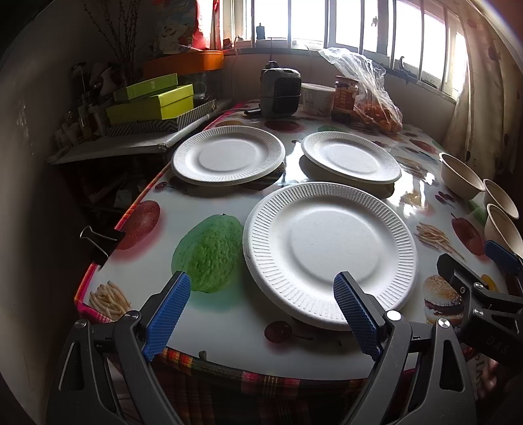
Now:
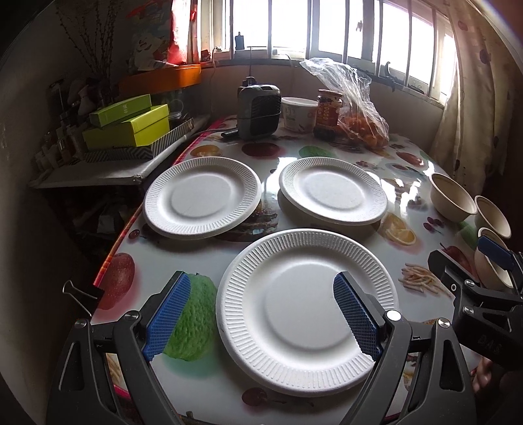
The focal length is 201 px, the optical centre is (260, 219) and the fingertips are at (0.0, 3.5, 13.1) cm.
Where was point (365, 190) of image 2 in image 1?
[380, 161]
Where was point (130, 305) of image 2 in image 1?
[152, 243]
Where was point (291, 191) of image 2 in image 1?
[313, 154]
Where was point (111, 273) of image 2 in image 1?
[134, 218]
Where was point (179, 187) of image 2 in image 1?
[207, 148]
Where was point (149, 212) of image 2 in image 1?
[177, 166]
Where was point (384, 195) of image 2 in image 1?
[398, 165]
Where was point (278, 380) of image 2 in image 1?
[306, 309]
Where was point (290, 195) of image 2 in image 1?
[311, 156]
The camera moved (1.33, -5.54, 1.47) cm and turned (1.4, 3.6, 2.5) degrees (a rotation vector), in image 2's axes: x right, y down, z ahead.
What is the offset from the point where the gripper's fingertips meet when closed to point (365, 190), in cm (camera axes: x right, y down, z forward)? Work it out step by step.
Same point in image 1: (380, 161)
Lens distortion: too large to triangulate
Depth by eye: about 29.9 cm
Right of the camera: about 17.5 cm
Down from the camera: about -4.8 cm
From the fingertips = (right, down, depth) - fingertips = (17.5, -4.8, 29.9) - (0.0, 3.5, 13.1) = (17.5, -8.3, 16.8) cm
Would the fingertips close on that exact spot? no
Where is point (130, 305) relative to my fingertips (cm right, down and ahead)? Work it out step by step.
Same point in image 1: (152, 243)
Lens distortion: too large to triangulate
Depth by eye: about 16.4 cm
Right of the camera: about -13.6 cm
Down from the camera: about 9.0 cm
From the fingertips = (right, down, depth) - fingertips = (-13.6, 9.0, 16.4) - (0.0, 3.5, 13.1) = (-13.6, 5.5, 3.3) cm
Would the fingertips close on that exact spot? no
